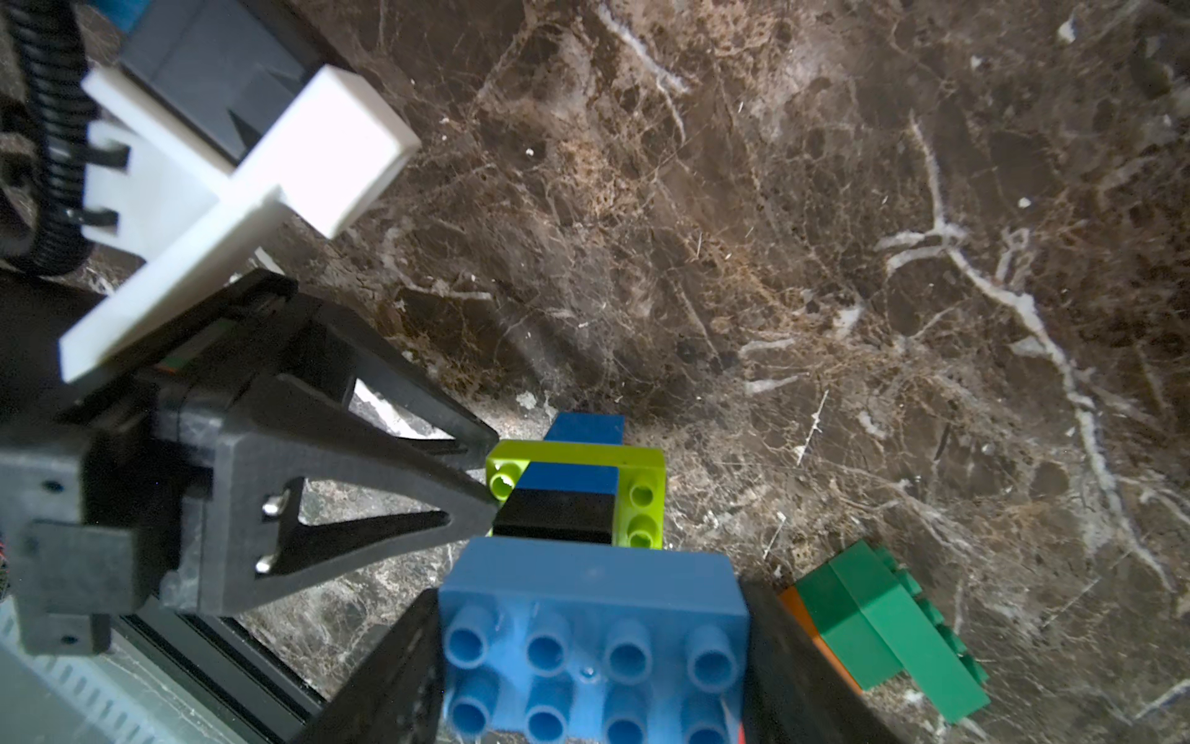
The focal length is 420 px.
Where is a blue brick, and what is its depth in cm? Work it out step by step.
Pixel: (597, 639)
Edge pixels: (443, 635), (746, 656)
Apparent size = √((746 - 443)² + (656 - 635)²) = 304 px
True size ≈ 6.0 cm
Depth = focal length × true size / apparent size = 420 × 6.0 / 304 = 8.3 cm
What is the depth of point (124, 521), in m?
0.089
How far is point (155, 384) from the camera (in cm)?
9.7
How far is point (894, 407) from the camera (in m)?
0.187
